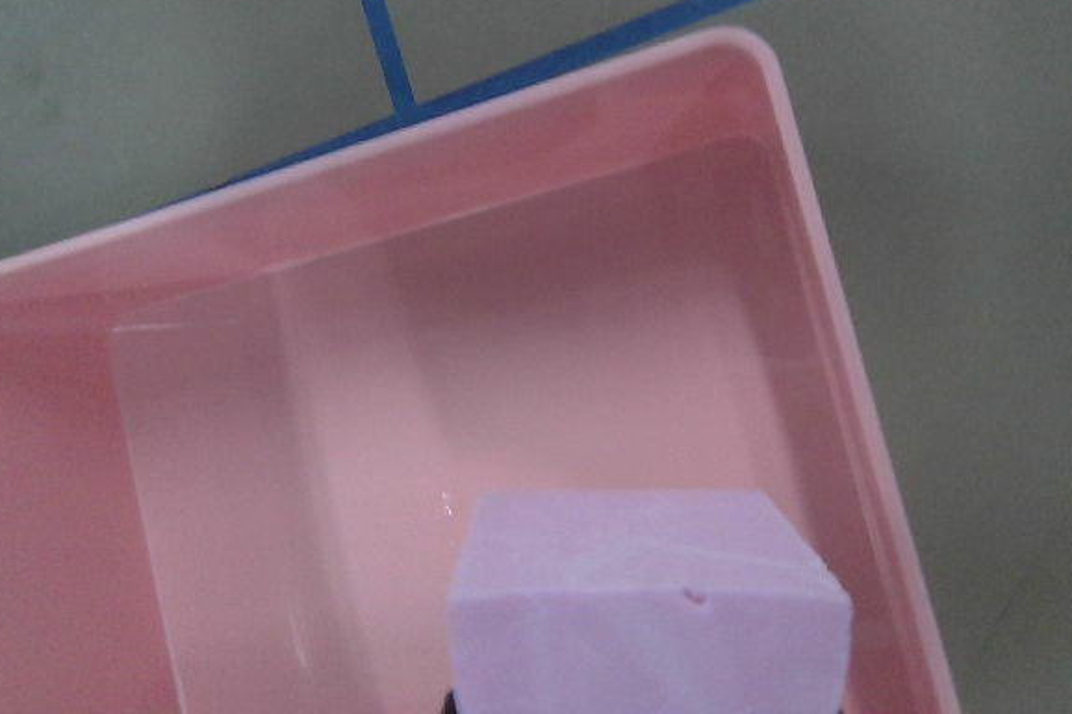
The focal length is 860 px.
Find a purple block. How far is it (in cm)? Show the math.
Position in the image: (599, 601)
Opposite edges: (449, 602), (850, 602)
Size in the image = 850 - 449 = 401 px
Actual size ≈ 5.8 cm
Distance from the camera = focal length * actual size / size in the image = 860 * 5.8 / 401 = 12.4 cm
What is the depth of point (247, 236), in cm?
30.1
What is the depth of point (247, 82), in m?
0.372
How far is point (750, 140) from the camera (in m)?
0.306
